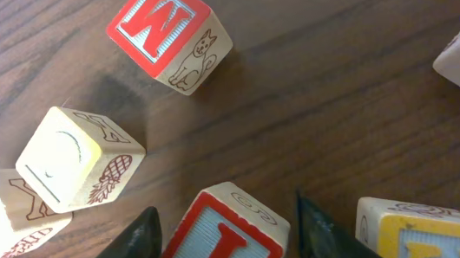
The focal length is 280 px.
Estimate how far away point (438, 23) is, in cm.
9.9
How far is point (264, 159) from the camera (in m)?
0.111
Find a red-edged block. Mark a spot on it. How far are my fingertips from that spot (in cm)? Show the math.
Where the fingertips would meet: pixel (219, 229), depth ≈ 9.5 cm
Red-edged block: pixel (162, 24), depth ≈ 9.5 cm
Ahead = object depth − fingertip depth = 9.5 − 9.5 = 0.0 cm
Right of the fingertips ≈ -1.9 cm
Down from the fingertips ≈ -6.9 cm
Total distance = √(ahead² + right² + down²) = √(0.0² + (-1.9)² + (-6.9)²) = 7.2 cm
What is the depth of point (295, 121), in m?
0.109
